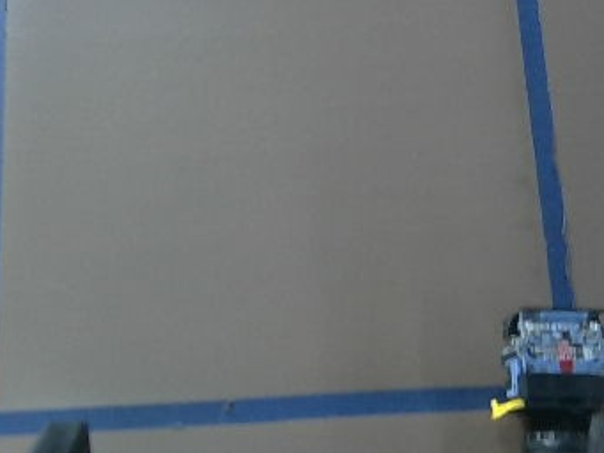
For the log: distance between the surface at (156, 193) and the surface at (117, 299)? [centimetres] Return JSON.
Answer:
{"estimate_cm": 4.8}
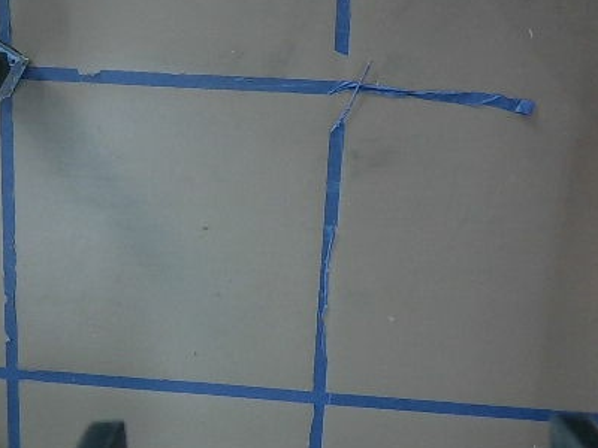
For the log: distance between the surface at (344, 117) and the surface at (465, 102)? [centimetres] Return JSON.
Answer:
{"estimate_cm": 8.5}
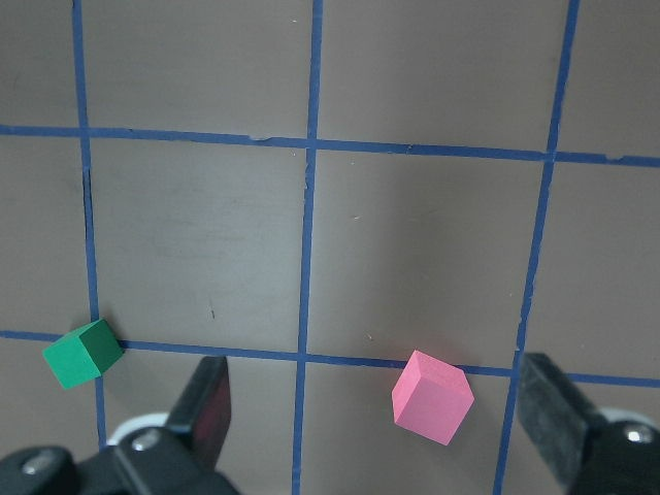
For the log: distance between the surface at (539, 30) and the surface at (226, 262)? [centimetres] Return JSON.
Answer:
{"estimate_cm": 38.9}
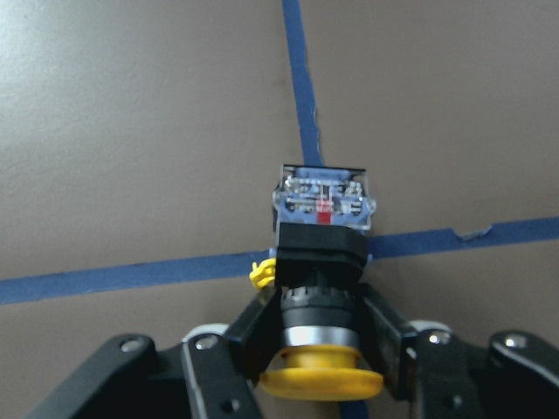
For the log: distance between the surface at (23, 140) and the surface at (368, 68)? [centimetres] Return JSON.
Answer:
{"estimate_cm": 17.7}
